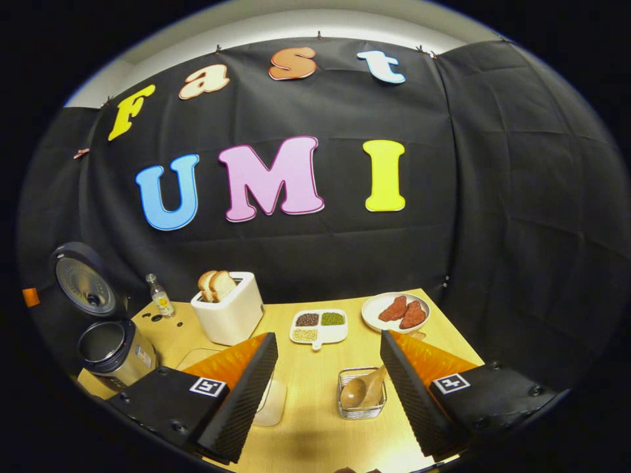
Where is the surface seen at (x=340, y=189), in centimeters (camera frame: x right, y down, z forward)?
(8.5, -18.8, 72.6)

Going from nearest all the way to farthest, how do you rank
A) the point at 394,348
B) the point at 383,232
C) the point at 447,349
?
the point at 394,348
the point at 447,349
the point at 383,232

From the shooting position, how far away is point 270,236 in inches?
28.97

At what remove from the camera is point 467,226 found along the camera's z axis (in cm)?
73.8

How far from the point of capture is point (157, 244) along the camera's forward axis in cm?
68.8

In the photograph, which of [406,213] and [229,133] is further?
[406,213]

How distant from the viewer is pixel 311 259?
76.8cm

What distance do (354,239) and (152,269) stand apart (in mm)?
867

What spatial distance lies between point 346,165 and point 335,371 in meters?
0.707

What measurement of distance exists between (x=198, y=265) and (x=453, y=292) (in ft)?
3.695

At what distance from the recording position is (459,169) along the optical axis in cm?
72.9

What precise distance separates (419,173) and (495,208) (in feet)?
1.156

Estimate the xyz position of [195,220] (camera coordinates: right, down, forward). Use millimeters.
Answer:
(-444, -69, 691)

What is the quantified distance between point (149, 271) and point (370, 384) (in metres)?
0.937

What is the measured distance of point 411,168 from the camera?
0.735m

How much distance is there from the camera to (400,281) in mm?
838

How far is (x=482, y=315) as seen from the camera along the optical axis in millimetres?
633

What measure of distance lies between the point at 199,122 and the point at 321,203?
0.603m

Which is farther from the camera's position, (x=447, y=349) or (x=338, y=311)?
(x=338, y=311)

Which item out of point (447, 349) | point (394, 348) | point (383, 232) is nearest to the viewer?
point (394, 348)

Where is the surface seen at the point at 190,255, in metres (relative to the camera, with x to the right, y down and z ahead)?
(-0.484, 0.081, 0.717)

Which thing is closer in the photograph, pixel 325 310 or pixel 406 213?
pixel 325 310

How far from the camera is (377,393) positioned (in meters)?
0.231
